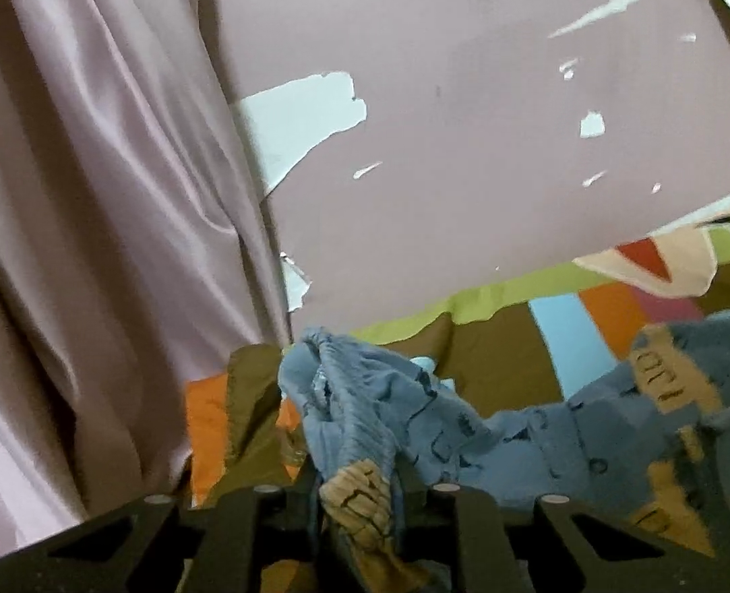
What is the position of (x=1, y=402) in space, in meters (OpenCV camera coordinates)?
(-0.191, 0.051, 0.208)

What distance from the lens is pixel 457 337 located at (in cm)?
37.0

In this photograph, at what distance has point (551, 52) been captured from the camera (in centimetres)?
39.6

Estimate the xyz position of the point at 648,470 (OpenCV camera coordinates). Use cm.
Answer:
(14.0, 8.1, 20.7)

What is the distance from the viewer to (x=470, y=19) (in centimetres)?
38.7

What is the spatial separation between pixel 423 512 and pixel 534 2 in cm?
44.5

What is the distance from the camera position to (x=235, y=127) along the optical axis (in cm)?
37.6

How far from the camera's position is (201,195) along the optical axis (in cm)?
37.9

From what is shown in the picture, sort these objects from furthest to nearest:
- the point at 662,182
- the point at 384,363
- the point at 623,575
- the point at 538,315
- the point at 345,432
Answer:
the point at 662,182 → the point at 538,315 → the point at 384,363 → the point at 345,432 → the point at 623,575

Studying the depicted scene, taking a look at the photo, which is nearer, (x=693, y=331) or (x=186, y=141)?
(x=693, y=331)

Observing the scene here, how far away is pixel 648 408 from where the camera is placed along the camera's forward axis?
0.760 ft

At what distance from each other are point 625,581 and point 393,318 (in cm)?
41.7

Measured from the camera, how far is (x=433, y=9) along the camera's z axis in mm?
383

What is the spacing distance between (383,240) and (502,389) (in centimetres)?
18.9

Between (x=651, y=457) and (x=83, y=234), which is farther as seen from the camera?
(x=83, y=234)

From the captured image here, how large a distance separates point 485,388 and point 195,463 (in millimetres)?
229

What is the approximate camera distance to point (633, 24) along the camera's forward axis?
383 millimetres

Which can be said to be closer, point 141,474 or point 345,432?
point 345,432

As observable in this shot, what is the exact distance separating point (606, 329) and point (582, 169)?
18.7 centimetres

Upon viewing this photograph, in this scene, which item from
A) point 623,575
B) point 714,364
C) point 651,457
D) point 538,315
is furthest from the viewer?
point 538,315

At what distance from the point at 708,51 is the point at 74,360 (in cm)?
63.3

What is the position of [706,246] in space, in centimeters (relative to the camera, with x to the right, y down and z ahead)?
(28.6, -4.9, 35.0)

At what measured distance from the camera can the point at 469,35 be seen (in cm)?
39.2
